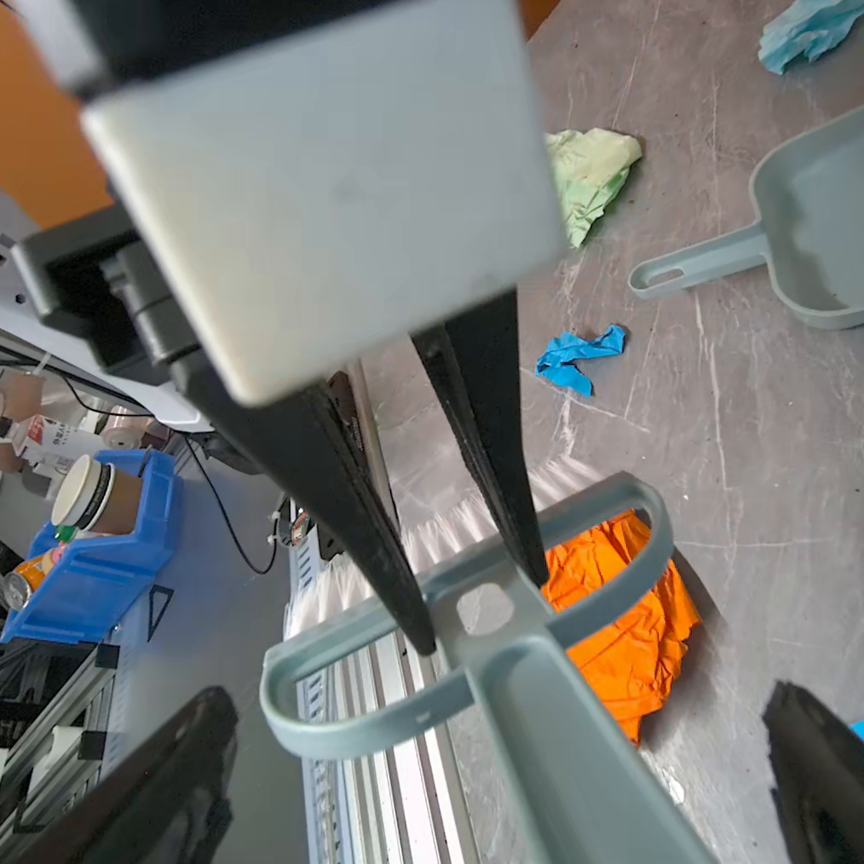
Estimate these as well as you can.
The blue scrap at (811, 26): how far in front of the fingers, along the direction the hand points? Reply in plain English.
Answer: Only counting the approach direction, the blue scrap at (811, 26) is forward of the fingertip plane by 36.1 cm.
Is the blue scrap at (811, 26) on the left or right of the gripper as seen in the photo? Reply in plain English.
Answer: In this image, the blue scrap at (811, 26) sits on the gripper's right.
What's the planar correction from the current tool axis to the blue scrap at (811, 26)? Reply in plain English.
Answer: In the end effector's frame, pointing the fingers straight at the blue scrap at (811, 26) calls for a shift of 20.5 cm to the right and 11.6 cm up.
